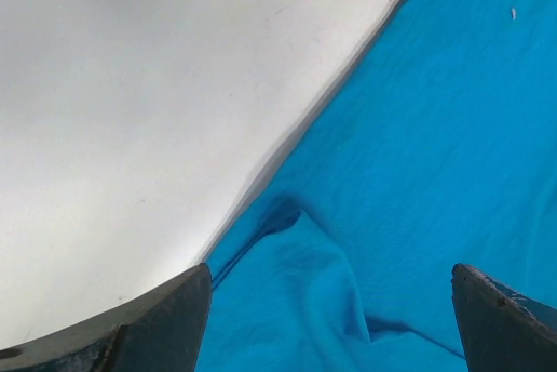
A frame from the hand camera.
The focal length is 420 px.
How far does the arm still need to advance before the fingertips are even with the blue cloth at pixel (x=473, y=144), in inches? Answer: 5.0 inches.
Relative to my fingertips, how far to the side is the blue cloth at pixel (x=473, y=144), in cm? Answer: 9.4 centimeters to the right.
